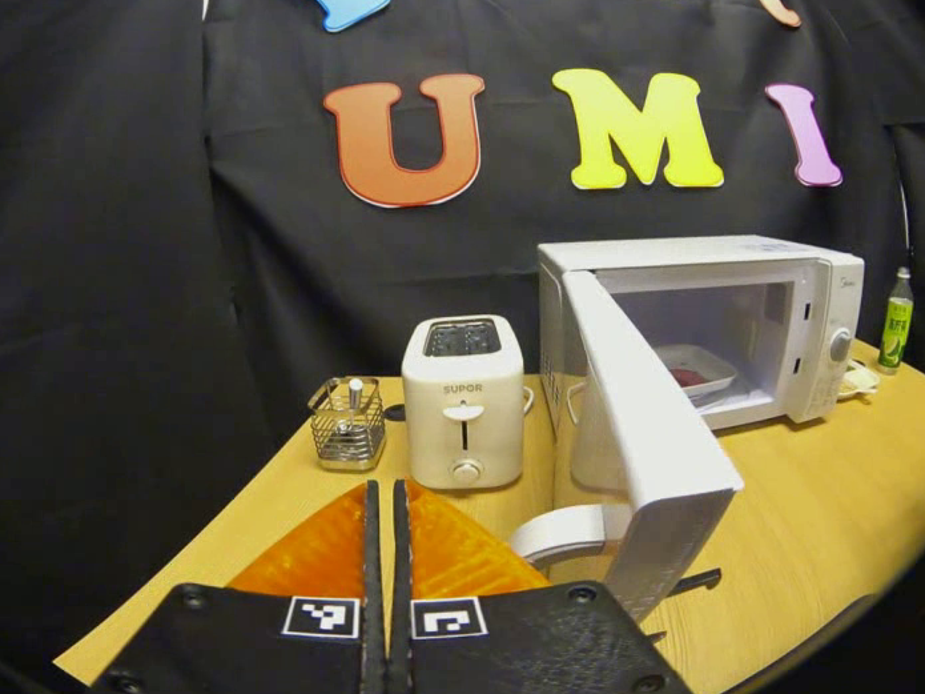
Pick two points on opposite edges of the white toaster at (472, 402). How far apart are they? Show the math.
True size ≈ 11.6 cm
Opposite edges: (405, 406), (524, 399)
Apparent size = √((524 − 405)² + (406 − 399)²) = 119 px
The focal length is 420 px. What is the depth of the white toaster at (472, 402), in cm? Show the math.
Depth = focal length × true size / apparent size = 420 × 11.6 / 119 = 40.9 cm
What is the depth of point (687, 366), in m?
0.513
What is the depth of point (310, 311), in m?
0.849
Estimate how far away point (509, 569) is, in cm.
8.3
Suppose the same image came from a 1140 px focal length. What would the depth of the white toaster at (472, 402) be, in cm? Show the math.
Depth = focal length × true size / apparent size = 1140 × 11.6 / 119 = 111.1 cm
